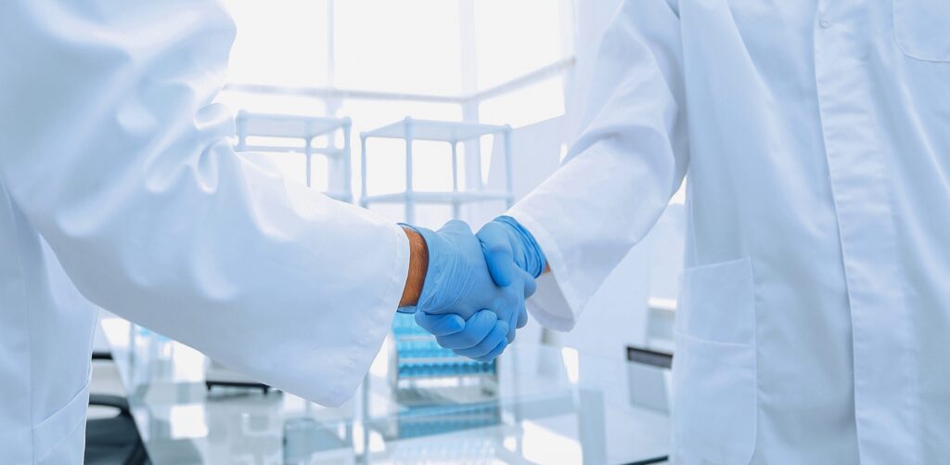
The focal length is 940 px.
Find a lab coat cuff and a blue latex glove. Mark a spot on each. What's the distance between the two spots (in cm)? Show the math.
Lab coat cuff: at (373, 325), depth ≈ 77.9 cm
Blue latex glove: at (505, 271), depth ≈ 88.3 cm
Difference in the image plane ≈ 12.0 cm
Depth difference = 88.3 - 77.9 = 10.4 cm
Total distance = sqrt(difference in the image plane^2 + depth difference^2) = sqrt(12.0^2 + 10.4^2) = 15.9 cm
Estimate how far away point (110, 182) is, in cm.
67.7
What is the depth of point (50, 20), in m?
0.66
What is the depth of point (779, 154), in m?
0.91
